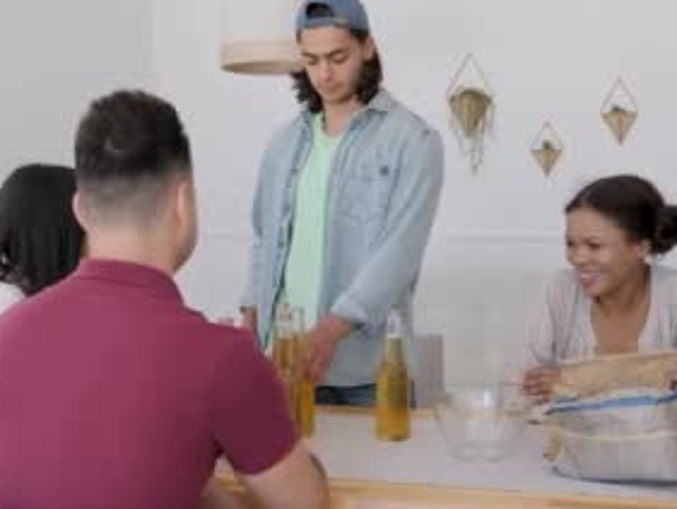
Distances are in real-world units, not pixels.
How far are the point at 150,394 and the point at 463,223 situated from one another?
333 centimetres

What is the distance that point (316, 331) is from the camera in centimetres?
201

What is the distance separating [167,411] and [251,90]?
11.8 feet

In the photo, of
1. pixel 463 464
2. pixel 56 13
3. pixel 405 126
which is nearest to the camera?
pixel 463 464

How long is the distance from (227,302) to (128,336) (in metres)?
3.57

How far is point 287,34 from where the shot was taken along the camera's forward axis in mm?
3642

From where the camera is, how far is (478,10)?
4.33 metres

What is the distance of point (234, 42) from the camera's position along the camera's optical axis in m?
3.68

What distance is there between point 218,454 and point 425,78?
3.35 metres

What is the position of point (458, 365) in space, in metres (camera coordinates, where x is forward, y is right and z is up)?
(4.27, 0.46, -0.42)

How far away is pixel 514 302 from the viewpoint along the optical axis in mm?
4281

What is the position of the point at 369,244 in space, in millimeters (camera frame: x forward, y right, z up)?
(2206, 62, 20)

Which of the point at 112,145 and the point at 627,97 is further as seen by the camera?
the point at 627,97

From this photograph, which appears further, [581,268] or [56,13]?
[56,13]

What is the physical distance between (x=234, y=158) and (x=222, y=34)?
3.11 ft

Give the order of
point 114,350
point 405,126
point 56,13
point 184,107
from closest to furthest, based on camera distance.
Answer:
point 114,350 → point 405,126 → point 56,13 → point 184,107

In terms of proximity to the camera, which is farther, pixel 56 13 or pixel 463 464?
pixel 56 13

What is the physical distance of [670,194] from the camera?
4202 millimetres

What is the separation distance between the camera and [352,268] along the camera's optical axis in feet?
7.33

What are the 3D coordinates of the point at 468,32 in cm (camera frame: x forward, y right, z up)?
(434, 51, 87)

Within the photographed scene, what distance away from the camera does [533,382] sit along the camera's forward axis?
1886 millimetres

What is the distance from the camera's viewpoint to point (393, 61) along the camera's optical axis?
4.41 m

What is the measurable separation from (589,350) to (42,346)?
1.33 m
